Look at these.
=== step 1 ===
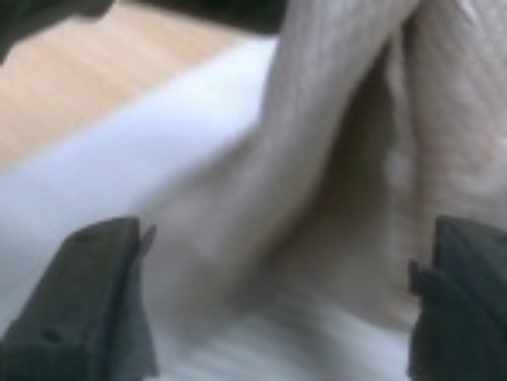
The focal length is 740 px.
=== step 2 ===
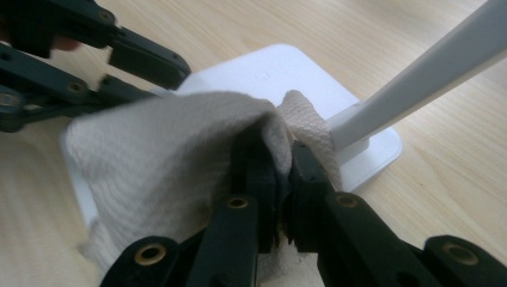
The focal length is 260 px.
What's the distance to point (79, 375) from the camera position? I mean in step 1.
Approx. 68 millimetres
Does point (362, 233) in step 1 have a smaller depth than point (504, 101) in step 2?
Yep
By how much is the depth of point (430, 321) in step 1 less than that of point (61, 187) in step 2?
43 millimetres
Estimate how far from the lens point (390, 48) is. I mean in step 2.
Approx. 236 millimetres
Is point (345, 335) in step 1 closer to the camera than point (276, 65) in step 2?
Yep
